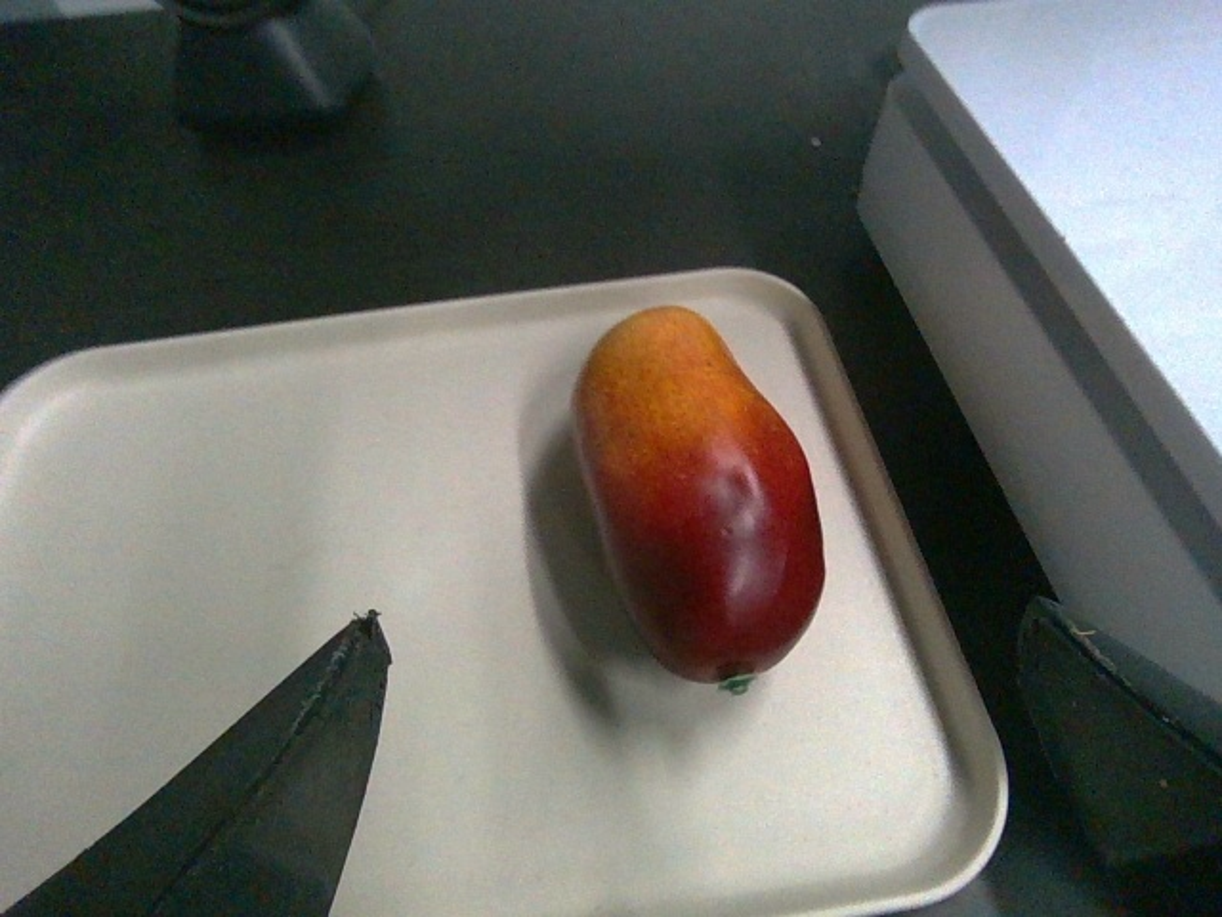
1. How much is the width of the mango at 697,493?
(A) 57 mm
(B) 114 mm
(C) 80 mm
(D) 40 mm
A
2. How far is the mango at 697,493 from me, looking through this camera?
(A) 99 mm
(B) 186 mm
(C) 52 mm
B
